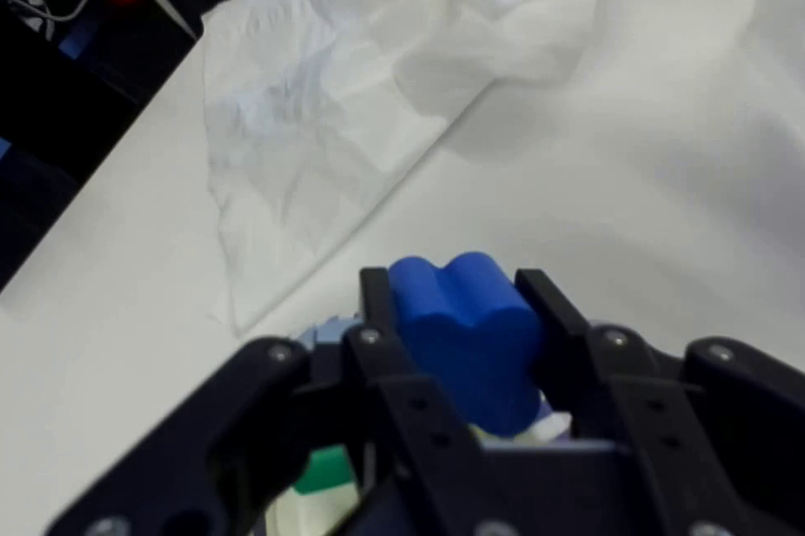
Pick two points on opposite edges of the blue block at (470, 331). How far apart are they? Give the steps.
Real size ≈ 5.5 cm
Edges: (412, 256), (539, 420)
Size in the image = √((539 − 412)² + (420 − 256)²) = 207 px
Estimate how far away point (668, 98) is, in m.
0.263
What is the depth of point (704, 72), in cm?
26.2
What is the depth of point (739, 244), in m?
0.241
